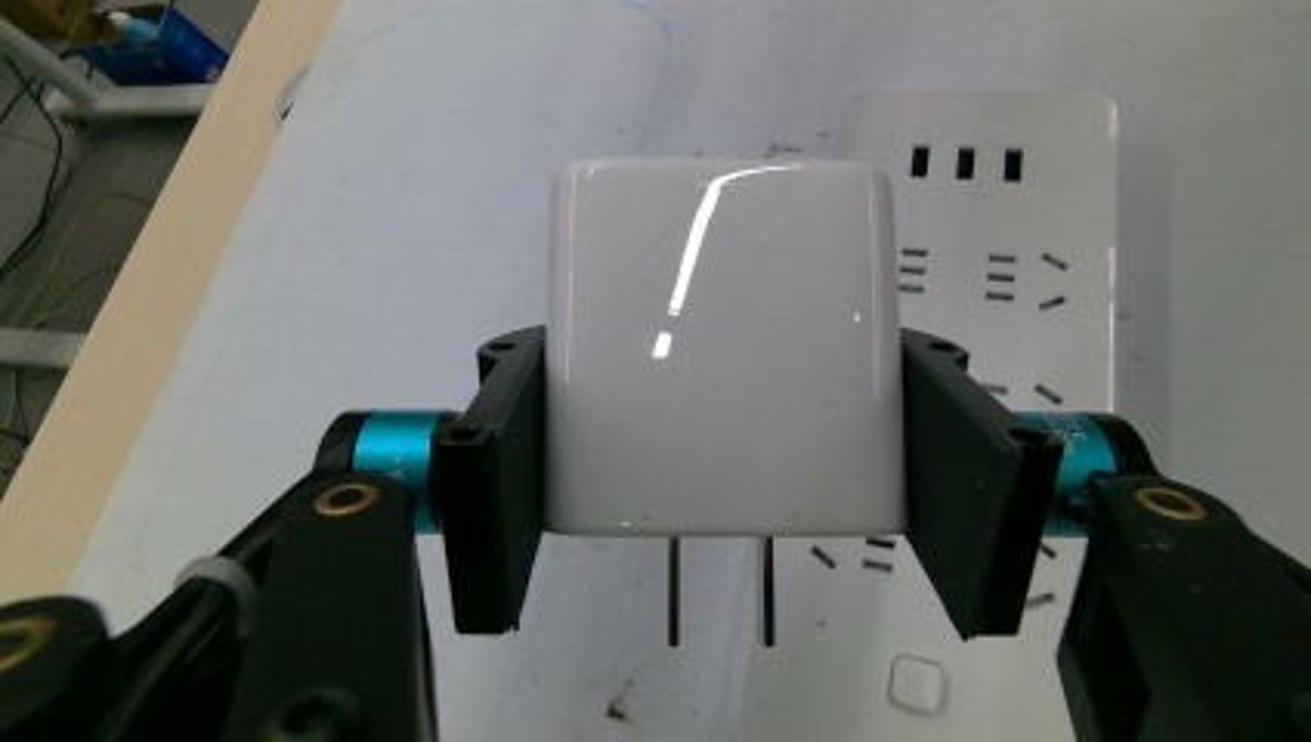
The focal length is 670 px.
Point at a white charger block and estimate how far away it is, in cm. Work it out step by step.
Pixel: (725, 347)
Opposite edges: (725, 162), (725, 533)
Size in pixels = 533 - 162 = 371 px
Physical size: about 4.5 cm
Depth = focal length * physical size / size in pixels = 670 * 4.5 / 371 = 8.1 cm
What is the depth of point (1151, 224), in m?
0.225
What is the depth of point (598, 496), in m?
0.078
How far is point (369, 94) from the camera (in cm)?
34.1
